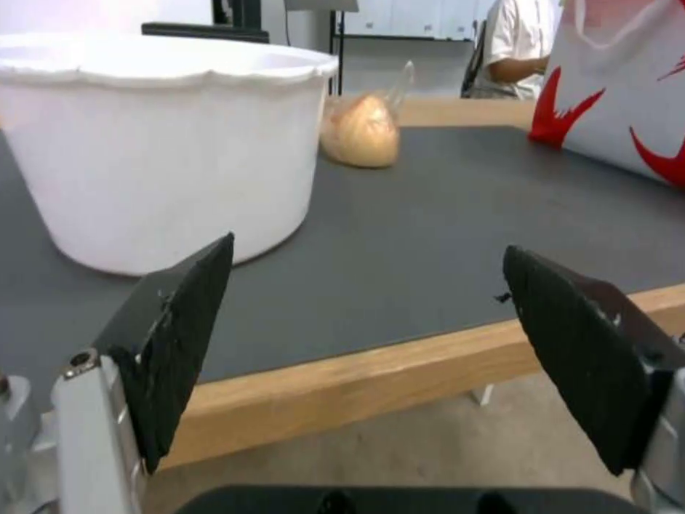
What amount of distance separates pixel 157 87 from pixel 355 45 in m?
2.962

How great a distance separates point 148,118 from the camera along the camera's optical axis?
171 mm

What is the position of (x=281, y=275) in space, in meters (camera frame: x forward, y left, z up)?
(0.233, 0.041, -0.009)

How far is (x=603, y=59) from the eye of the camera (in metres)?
0.437

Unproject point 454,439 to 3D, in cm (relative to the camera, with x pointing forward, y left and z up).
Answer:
(112.0, -35.7, -43.6)

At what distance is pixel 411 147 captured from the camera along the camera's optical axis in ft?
1.594

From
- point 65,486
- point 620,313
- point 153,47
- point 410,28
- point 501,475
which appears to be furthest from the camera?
point 410,28

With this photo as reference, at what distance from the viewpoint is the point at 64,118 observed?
6.64 inches

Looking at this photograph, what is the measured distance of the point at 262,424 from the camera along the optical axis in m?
0.171

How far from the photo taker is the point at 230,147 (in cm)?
19.5

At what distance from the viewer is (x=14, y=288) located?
0.667 feet

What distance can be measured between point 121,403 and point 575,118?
593mm

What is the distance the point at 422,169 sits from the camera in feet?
1.367

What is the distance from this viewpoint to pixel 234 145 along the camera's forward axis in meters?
0.196

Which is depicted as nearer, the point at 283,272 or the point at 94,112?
the point at 94,112

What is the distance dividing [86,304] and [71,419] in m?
0.163

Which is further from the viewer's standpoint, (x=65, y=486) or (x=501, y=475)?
(x=501, y=475)

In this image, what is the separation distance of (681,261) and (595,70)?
0.823ft

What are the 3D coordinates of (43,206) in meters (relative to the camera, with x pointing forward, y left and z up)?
(0.212, 0.183, 0.023)

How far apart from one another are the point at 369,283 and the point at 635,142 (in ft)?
1.362

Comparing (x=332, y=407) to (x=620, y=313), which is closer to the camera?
(x=620, y=313)

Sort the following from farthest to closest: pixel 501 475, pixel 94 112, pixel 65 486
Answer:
pixel 501 475
pixel 94 112
pixel 65 486

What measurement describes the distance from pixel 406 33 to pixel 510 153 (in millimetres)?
2603
